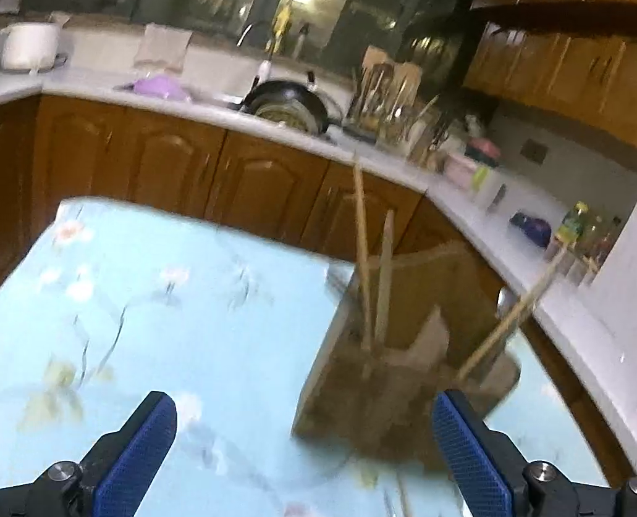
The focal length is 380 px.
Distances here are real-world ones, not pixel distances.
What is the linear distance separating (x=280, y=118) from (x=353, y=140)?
0.374 metres

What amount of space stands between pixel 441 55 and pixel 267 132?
1179 mm

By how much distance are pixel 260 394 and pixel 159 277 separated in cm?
18.8

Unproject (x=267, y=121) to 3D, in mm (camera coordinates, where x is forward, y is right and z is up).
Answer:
(1233, -167, 470)

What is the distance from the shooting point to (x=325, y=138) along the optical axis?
1.308 metres

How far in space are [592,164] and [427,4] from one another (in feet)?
3.720

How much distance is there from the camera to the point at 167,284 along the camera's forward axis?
1.326 ft

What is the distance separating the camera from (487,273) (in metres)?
0.889

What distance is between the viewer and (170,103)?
1087mm

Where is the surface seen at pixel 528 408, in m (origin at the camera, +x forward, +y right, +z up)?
(0.445, 0.297, -0.201)

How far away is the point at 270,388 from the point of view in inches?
13.03

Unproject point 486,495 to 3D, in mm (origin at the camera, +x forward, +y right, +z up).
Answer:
(70, 40, -54)

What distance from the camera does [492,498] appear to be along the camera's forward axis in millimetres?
67

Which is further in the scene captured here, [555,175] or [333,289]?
[555,175]

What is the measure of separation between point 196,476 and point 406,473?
18.3cm

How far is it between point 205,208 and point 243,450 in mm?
1102

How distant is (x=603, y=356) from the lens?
0.594 metres

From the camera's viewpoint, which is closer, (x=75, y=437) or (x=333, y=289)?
(x=75, y=437)

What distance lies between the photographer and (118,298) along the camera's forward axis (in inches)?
13.91

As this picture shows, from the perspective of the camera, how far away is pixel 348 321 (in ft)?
0.805

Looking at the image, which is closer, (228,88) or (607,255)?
(607,255)

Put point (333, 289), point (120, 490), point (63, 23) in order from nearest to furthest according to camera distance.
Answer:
point (120, 490), point (333, 289), point (63, 23)

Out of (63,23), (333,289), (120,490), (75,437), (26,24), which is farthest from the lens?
(63,23)
